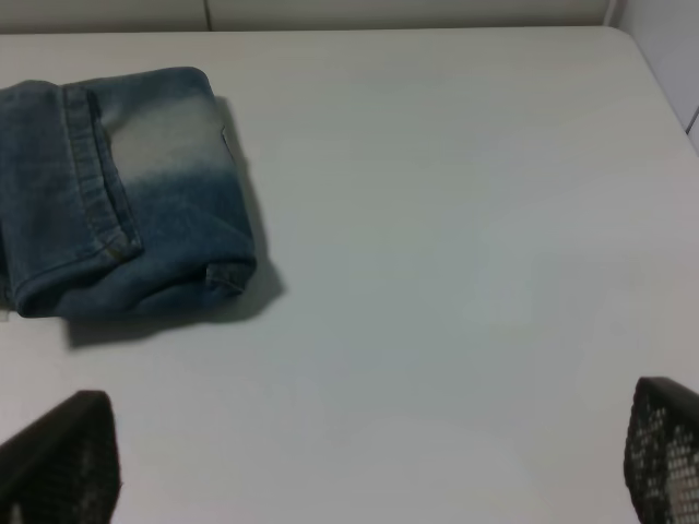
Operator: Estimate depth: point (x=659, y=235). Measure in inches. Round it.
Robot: 20
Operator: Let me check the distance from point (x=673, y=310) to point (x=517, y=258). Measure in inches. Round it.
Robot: 4
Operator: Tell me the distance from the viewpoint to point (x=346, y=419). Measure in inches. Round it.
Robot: 16
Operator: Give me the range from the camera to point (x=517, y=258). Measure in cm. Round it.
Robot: 49
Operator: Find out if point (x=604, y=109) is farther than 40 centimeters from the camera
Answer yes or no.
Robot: yes
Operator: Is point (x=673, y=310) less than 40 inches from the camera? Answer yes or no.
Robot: yes
